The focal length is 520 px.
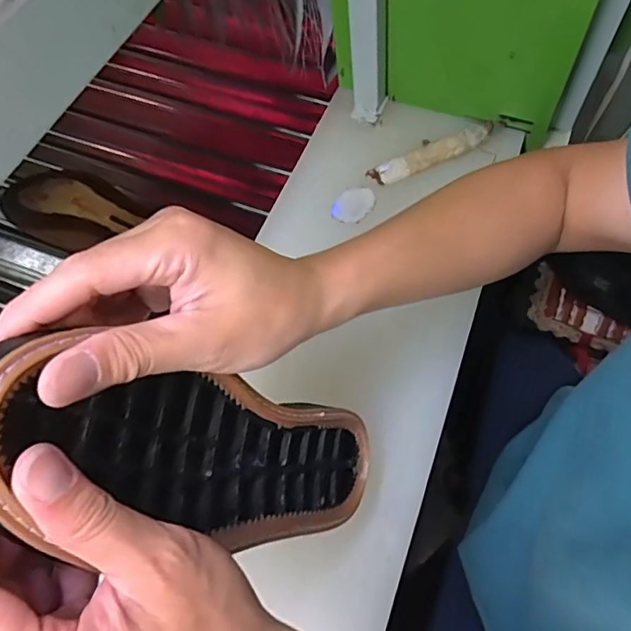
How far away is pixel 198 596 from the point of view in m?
0.23

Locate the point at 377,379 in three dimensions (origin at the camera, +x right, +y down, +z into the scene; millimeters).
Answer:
(52, 51, 435)

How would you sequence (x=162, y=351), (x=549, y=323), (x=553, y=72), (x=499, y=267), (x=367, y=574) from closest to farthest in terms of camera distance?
(x=162, y=351) → (x=499, y=267) → (x=367, y=574) → (x=553, y=72) → (x=549, y=323)

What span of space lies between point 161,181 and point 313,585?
0.46 metres

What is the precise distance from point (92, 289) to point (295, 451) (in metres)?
0.17

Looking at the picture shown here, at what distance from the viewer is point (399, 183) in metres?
0.55

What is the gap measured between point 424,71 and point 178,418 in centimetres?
52.0

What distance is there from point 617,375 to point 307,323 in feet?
0.63

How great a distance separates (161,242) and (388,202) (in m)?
0.35

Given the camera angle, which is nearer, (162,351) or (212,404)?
(162,351)

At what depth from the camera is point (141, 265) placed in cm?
23.4

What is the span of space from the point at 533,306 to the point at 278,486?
55.2 centimetres

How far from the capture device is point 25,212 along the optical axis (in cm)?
61.1

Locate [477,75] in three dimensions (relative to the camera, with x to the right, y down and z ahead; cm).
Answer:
(19.4, -29.0, 57.8)

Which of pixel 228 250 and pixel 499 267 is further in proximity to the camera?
pixel 499 267

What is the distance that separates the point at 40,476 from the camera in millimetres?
208

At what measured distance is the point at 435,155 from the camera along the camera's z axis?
553 millimetres

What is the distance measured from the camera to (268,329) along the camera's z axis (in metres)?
0.26

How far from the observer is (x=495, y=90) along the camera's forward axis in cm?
59.4

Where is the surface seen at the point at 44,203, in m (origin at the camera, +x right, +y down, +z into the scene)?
(-0.303, -0.130, 0.611)

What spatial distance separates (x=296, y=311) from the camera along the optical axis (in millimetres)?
269

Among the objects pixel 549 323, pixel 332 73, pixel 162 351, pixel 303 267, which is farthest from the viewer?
pixel 549 323
